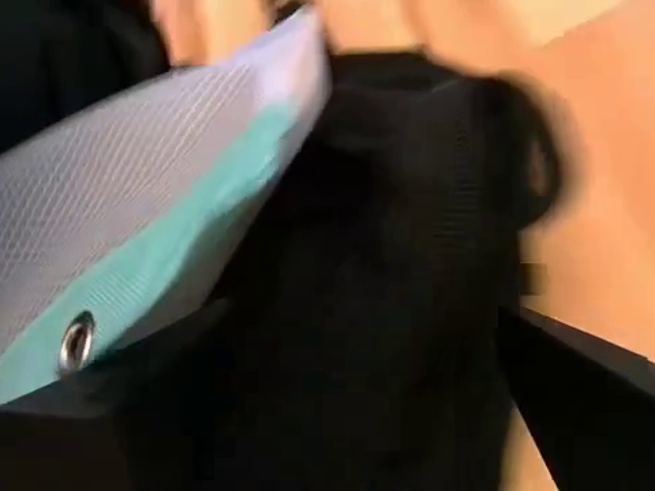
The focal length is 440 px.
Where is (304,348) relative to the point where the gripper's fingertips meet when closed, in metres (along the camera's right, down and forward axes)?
(-0.018, 0.016, 0.045)

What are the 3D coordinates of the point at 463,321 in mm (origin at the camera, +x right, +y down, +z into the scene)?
(49, 27, 158)

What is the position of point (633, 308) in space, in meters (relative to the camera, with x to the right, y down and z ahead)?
(0.122, 0.025, 0.174)

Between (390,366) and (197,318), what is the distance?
0.267 feet

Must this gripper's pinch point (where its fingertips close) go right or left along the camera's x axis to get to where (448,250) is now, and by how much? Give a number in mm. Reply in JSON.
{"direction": "right", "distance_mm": 33}

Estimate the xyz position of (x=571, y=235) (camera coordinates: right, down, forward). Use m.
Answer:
(0.107, -0.004, 0.193)

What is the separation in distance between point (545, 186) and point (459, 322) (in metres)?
0.084

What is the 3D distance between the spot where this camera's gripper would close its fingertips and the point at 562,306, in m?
0.118

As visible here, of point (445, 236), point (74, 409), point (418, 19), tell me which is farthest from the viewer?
point (418, 19)

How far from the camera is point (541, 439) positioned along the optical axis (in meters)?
0.086

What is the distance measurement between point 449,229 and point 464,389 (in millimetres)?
58

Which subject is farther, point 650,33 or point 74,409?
point 650,33

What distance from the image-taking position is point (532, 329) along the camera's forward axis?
8.9 cm

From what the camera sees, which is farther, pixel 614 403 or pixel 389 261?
pixel 389 261

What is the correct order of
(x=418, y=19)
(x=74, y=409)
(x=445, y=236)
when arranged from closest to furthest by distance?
(x=74, y=409) < (x=445, y=236) < (x=418, y=19)

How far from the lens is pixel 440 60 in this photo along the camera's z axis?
9.43 inches

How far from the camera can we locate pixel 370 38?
0.881 ft

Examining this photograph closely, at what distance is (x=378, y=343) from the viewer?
0.153m

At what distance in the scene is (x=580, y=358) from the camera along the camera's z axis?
7.5cm

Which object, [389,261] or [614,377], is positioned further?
[389,261]

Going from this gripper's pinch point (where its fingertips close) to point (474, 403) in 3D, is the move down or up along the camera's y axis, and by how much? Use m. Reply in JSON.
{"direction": "down", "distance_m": 0.037}

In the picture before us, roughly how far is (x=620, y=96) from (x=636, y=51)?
23 millimetres

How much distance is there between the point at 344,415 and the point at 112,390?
10.1cm

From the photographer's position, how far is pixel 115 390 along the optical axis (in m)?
0.062

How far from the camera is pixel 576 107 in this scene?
0.679 ft

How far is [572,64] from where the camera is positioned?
213 mm
